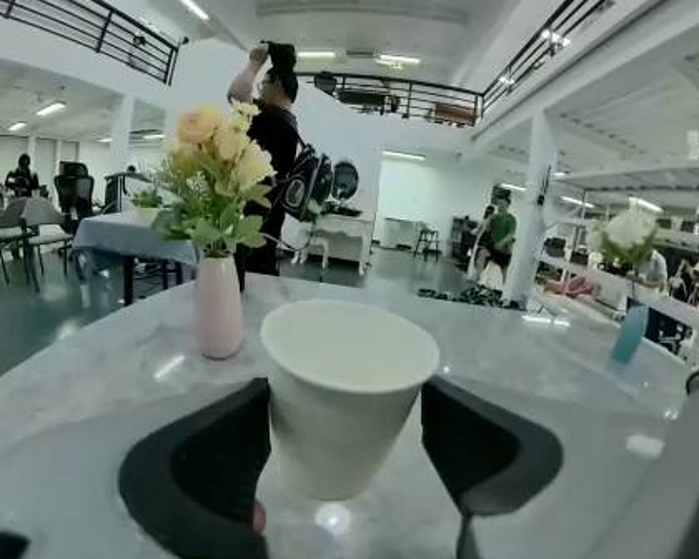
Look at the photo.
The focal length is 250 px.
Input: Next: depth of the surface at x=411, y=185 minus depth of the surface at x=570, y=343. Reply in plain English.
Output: The range offset of the surface at x=411, y=185 beyond the surface at x=570, y=343 is 4.71m.
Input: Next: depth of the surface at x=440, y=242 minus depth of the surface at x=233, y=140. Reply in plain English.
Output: The range offset of the surface at x=440, y=242 beyond the surface at x=233, y=140 is 5.12m.
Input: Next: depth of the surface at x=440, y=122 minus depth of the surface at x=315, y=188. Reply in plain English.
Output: The range offset of the surface at x=440, y=122 beyond the surface at x=315, y=188 is 3.11m.
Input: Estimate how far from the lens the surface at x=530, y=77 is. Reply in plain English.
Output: From the lens, the surface at x=530, y=77 is about 2.05m away.
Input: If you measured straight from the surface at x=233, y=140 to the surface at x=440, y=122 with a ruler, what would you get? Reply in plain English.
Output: A string stretched from the surface at x=233, y=140 to the surface at x=440, y=122 would measure 5.50m.
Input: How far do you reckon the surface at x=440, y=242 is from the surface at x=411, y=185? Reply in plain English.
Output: The surface at x=440, y=242 and the surface at x=411, y=185 are 1.40m apart.
